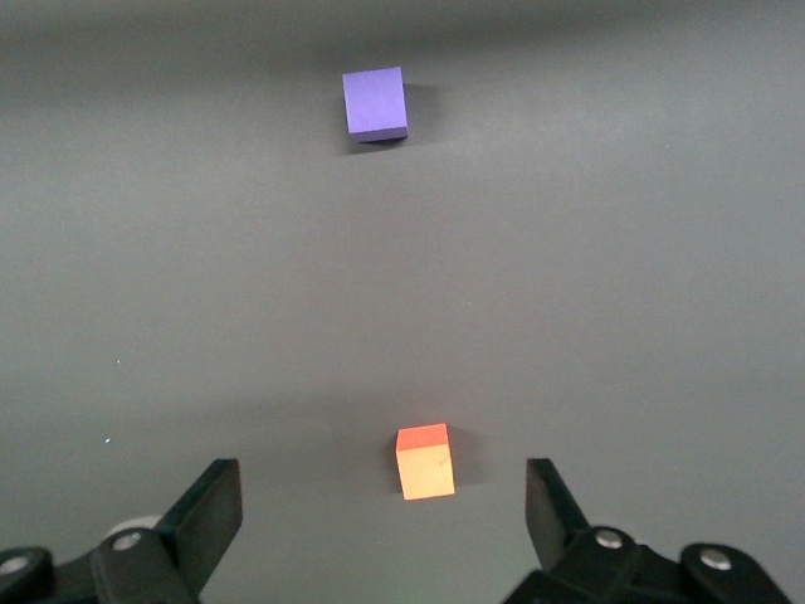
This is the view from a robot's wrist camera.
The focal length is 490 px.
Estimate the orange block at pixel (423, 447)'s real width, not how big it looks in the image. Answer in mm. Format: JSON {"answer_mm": 63}
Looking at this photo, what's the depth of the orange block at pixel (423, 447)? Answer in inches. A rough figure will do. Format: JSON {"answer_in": 22}
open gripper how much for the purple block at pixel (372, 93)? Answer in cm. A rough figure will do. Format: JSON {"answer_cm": 6}
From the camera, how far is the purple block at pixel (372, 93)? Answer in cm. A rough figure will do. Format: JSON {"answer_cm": 51}
